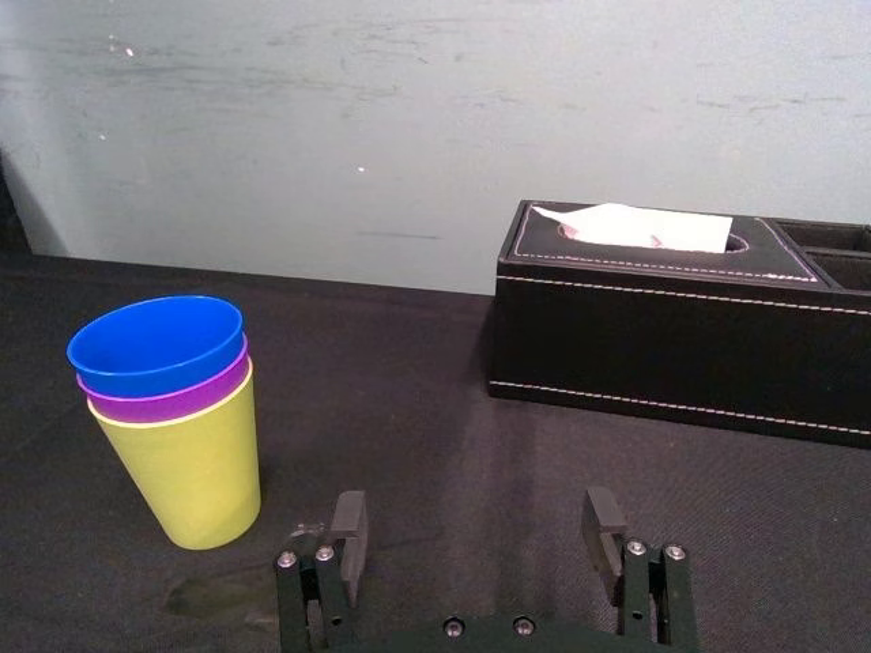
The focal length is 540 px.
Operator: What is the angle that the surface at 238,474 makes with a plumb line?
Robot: approx. 7 deg
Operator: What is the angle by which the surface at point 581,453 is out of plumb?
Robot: approx. 90 deg
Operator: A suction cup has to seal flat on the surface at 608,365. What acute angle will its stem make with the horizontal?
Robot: approx. 1 deg
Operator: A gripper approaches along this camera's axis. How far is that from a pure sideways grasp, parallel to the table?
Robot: approx. 29 deg
